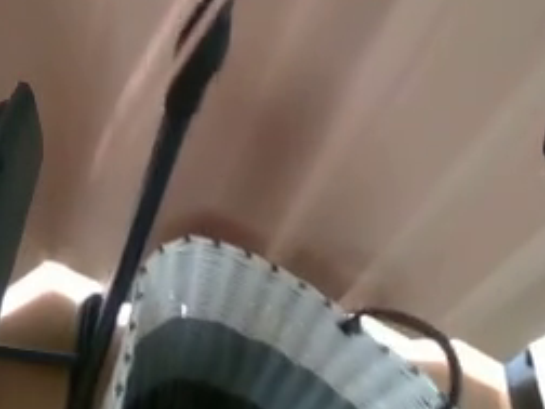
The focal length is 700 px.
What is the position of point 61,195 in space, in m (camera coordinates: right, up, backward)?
(-0.310, 0.013, -1.021)

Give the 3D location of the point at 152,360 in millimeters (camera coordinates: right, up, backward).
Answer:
(-162, -208, -954)

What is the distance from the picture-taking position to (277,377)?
0.966 m

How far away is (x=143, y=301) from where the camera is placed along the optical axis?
854mm

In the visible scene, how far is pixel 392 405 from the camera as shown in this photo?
33.11 inches

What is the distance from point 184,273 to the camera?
2.854 ft

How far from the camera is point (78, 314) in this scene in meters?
1.145

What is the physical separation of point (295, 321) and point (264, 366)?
0.117 metres

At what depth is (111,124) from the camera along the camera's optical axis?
2.871ft

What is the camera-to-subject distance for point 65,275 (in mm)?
1170

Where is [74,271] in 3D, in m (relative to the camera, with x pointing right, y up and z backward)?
(-0.336, -0.113, -1.192)

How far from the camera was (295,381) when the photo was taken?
95.5 centimetres

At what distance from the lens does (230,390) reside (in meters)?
1.019
